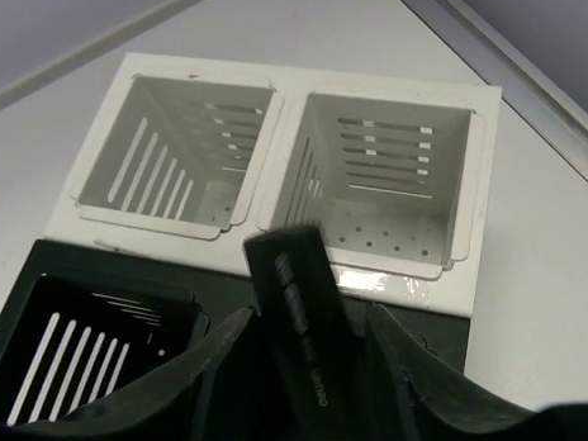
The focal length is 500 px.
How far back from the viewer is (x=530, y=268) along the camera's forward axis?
31.1 centimetres

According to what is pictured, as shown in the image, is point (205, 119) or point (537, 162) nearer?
point (205, 119)

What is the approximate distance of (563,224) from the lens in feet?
1.052

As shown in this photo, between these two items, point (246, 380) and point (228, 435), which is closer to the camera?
point (228, 435)

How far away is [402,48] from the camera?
0.414 m

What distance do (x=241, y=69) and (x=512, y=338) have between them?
219 millimetres

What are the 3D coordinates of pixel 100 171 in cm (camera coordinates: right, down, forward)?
(-9.0, -2.2, 24.1)

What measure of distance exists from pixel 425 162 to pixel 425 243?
0.202 ft

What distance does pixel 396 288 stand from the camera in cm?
18.5

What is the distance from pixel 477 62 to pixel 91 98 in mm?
324

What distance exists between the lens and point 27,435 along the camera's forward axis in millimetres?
42

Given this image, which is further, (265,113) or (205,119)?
(205,119)

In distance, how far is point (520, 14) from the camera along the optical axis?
40.5 centimetres

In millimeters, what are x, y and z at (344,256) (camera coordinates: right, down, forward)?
(20, 14, 193)

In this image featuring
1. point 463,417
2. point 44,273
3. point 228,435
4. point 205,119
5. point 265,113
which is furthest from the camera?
point 205,119

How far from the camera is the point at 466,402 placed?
0.075 m

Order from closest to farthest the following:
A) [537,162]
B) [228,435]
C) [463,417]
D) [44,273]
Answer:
[463,417] < [228,435] < [44,273] < [537,162]

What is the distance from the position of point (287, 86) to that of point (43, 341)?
0.157 m

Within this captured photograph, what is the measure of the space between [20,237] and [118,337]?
0.171 meters

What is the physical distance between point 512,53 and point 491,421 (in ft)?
1.336

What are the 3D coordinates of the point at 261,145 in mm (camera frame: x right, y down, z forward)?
(-14, -33, 225)

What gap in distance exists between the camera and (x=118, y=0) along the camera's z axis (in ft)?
1.578

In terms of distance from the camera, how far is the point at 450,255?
18.7 cm
